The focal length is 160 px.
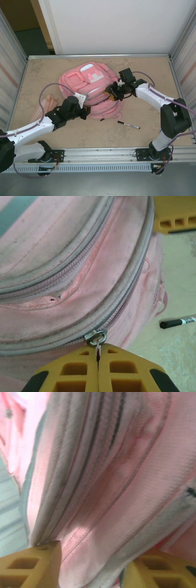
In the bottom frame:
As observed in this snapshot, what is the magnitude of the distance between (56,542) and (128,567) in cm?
3.9

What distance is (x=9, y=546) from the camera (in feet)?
2.097

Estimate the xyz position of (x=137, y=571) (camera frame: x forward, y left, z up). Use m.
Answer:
(0.061, -0.015, -0.031)

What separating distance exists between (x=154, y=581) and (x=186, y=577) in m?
0.012

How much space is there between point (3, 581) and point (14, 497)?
26.61 inches

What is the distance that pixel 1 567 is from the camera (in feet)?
0.200

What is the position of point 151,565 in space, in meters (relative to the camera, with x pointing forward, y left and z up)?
(0.075, -0.025, -0.035)

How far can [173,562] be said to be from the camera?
0.068 m

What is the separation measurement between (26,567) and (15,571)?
12mm

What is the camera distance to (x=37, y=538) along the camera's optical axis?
7.8cm

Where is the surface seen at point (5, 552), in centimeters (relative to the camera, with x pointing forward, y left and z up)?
(62.8, 37.6, -25.2)

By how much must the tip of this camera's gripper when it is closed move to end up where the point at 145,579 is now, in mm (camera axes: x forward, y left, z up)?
(-38, -21, 2)

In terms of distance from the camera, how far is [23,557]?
7.0 cm

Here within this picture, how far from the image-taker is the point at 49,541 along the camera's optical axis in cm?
8.5

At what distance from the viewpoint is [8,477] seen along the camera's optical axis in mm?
643

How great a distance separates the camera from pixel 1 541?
0.621 meters

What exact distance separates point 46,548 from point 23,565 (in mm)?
12

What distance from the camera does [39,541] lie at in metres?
0.079

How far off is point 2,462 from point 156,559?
0.706 metres
